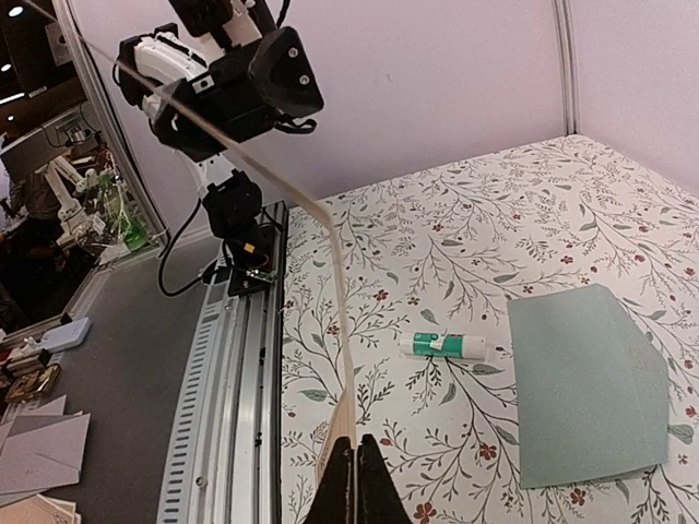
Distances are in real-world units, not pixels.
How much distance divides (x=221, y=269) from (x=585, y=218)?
60.9cm

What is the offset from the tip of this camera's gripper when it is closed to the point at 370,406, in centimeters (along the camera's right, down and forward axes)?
(1.8, 9.1, 25.0)

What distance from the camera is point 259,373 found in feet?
1.359

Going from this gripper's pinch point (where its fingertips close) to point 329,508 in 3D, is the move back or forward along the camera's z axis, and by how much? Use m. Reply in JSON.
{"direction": "back", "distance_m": 0.033}

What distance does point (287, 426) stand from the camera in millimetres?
346

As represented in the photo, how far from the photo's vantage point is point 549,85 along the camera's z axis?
0.732 meters

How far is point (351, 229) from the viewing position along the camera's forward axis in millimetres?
630

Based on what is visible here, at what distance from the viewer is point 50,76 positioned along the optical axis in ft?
2.016

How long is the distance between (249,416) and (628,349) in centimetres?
40.1

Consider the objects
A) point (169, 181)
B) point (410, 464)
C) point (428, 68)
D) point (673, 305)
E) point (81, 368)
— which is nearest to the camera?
point (410, 464)

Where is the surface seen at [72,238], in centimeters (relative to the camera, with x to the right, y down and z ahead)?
(-101.0, -7.7, 109.2)

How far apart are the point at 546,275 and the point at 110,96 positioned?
33.66 inches

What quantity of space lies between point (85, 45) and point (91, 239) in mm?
464

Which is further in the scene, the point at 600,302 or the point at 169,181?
the point at 169,181

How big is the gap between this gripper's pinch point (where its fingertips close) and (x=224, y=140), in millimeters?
241

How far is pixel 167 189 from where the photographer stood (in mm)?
760

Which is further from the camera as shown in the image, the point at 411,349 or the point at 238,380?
the point at 238,380

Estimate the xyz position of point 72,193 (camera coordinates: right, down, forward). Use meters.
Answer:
(-1.005, -0.238, 1.073)

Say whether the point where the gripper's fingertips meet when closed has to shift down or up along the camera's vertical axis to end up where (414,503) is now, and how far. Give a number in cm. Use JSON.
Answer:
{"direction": "down", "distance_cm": 14.3}

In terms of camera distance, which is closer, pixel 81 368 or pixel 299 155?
pixel 81 368

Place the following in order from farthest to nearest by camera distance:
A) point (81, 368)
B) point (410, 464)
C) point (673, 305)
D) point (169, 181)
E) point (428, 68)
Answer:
point (169, 181), point (428, 68), point (81, 368), point (673, 305), point (410, 464)

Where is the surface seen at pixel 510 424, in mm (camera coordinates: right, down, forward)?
(140, 144, 284)

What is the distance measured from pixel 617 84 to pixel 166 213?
1.030 metres

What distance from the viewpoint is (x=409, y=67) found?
0.689 m

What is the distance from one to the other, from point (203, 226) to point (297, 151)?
278 millimetres

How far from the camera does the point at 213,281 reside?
0.613 meters

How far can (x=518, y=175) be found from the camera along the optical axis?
2.106ft
